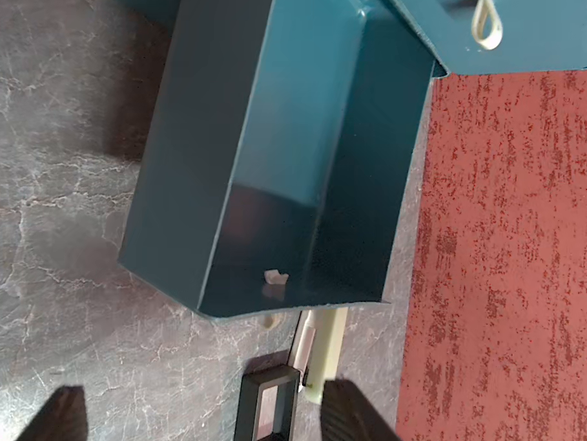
Pick the nearer of pixel (461, 271) and pixel (460, 27). That would be pixel (460, 27).
Roughly how far is pixel (22, 124) from pixel (338, 178) in the actual scene? Roughly 22.6 cm.
Which one is less deep in the scene, pixel (444, 317) or pixel (338, 178)? Pixel (338, 178), it seems.
What's the z-distance of pixel (188, 48) from the camera? Roughly 18.7 cm from the viewpoint.
Measure the straight-line distance from pixel (188, 48) to pixel (461, 271). About 71.2 cm, straight-line.
Pixel (545, 431) — depth? It's about 75.1 cm away.
What's the camera depth reading for pixel (22, 124)? I'd estimate 20.9 cm.
